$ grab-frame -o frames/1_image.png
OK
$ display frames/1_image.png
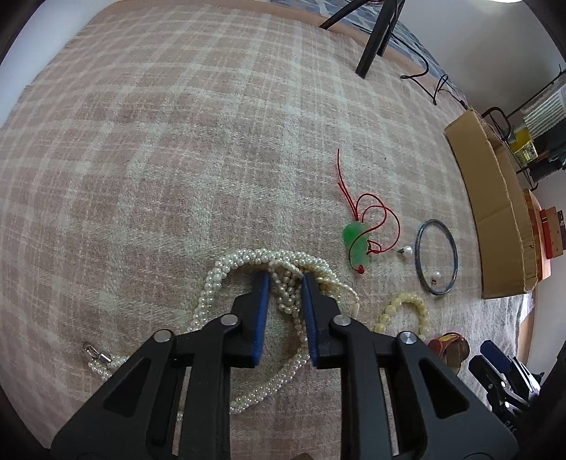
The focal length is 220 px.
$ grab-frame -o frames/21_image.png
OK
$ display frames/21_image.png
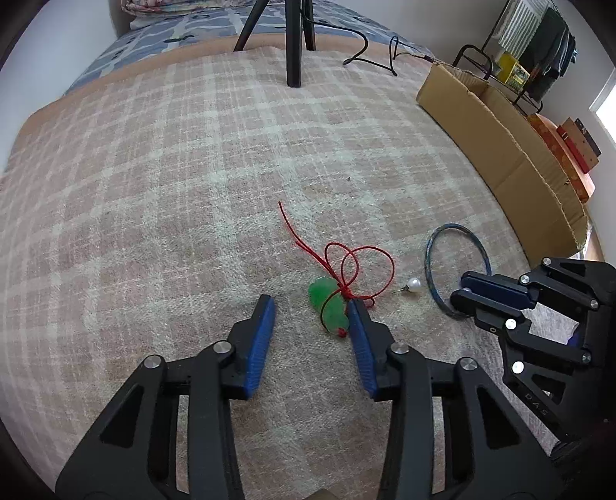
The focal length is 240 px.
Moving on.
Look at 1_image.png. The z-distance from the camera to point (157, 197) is 0.111 meters.
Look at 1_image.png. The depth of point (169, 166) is 0.118 meters.
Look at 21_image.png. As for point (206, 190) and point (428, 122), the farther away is point (428, 122).
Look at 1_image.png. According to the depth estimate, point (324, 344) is 0.068 meters from the camera.
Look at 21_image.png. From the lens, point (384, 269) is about 0.136 meters away.
